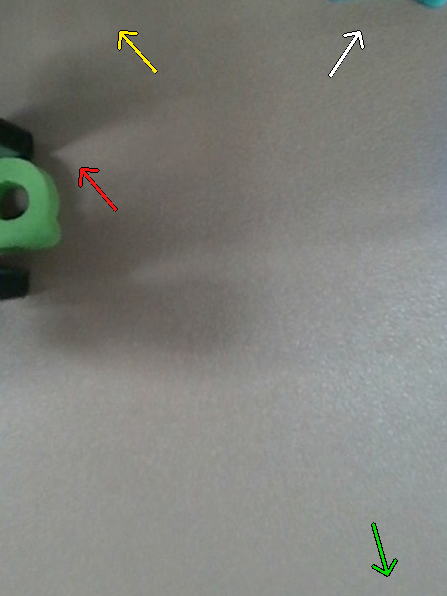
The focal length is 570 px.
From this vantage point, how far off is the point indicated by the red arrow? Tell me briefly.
Estimated at 6.0 in.
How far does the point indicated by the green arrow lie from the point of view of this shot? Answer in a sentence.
It's roughly 6.0 in from the lens.
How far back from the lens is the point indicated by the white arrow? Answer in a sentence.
The point indicated by the white arrow sits about 5.7 in away.
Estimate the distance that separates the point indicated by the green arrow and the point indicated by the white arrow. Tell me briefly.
roughly 5.6 in
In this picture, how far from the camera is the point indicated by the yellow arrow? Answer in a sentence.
Its depth is about 5.9 in.
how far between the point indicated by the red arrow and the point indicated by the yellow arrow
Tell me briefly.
Roughly 1.5 in.
